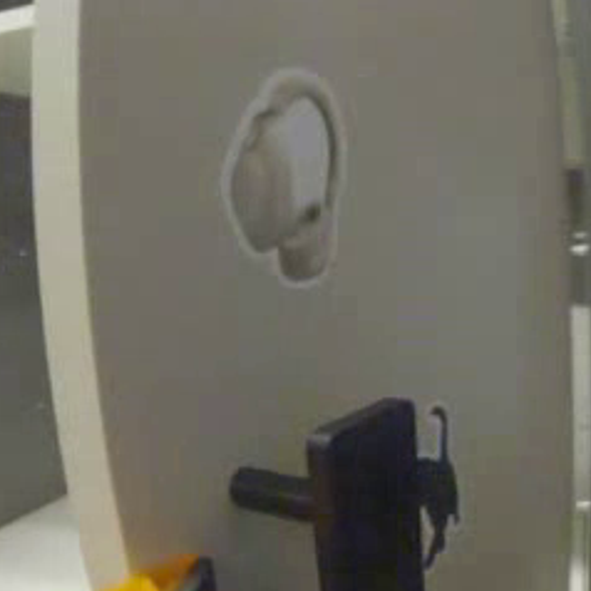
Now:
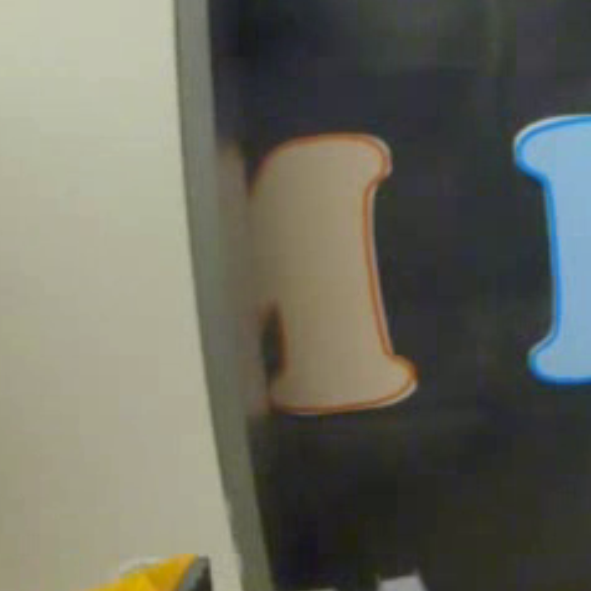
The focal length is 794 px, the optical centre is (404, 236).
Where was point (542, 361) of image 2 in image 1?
out of view
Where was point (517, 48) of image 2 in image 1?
out of view
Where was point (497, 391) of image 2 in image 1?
out of view
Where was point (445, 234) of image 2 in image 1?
out of view
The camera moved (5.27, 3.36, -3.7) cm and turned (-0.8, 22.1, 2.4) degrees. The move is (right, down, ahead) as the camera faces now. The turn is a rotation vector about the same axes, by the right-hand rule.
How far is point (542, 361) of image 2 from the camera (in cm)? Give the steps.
Match in image 1: out of view, so can't triangulate
Depth by eye ≈ 82.5 cm
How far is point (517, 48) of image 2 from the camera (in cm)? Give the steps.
Match in image 1: out of view, so can't triangulate
Depth by eye ≈ 80.0 cm
